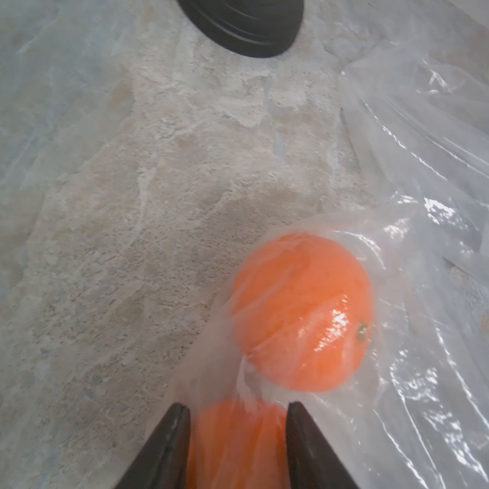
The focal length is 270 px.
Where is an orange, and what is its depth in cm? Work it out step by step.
Location: (215, 467)
Edges: (190, 443), (285, 443)
Span in pixels = 285 - 190 = 95 px
Real span ~ 2.8 cm
Distance from the camera = focal length * real span / span in pixels = 270 * 2.8 / 95 = 8.0 cm
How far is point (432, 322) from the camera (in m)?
0.21
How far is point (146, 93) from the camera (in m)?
0.18
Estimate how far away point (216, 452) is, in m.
0.08
